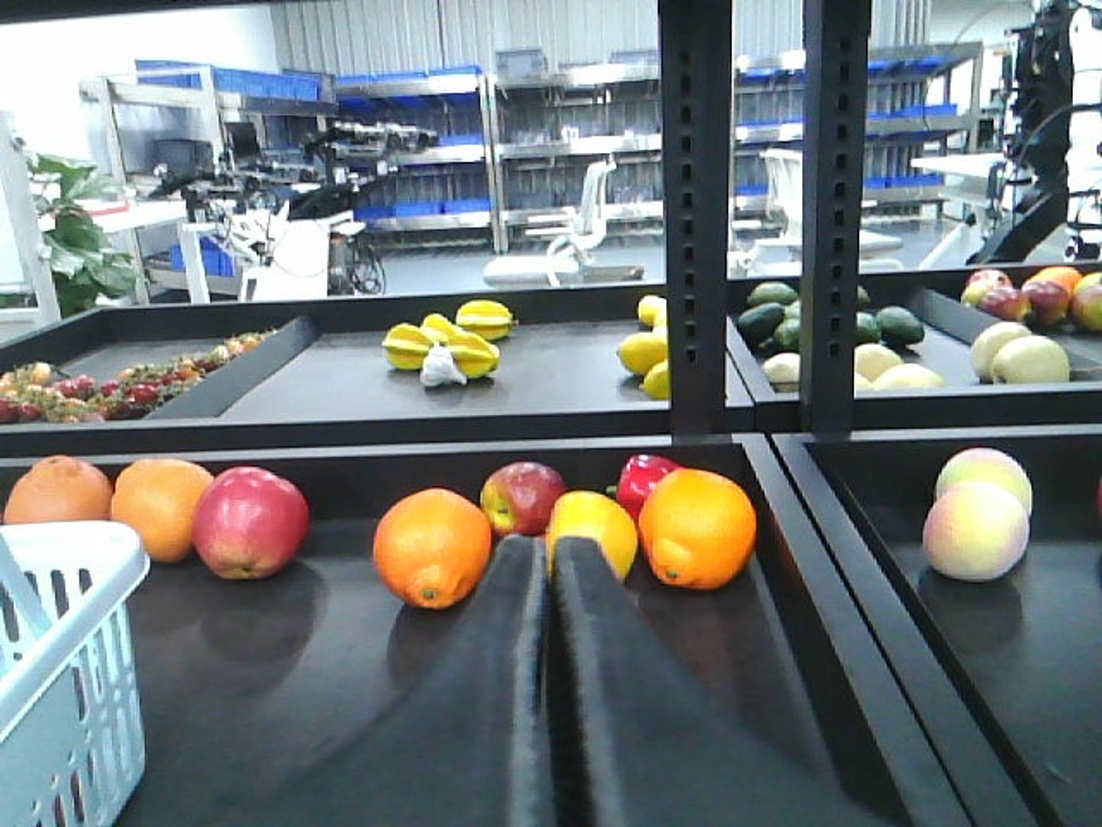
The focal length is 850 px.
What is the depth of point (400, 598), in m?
0.70
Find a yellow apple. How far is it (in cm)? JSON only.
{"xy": [593, 521], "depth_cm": 65.4}
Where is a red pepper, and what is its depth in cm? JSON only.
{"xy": [643, 479], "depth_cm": 74.8}
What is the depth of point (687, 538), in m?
0.65
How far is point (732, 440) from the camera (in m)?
0.81
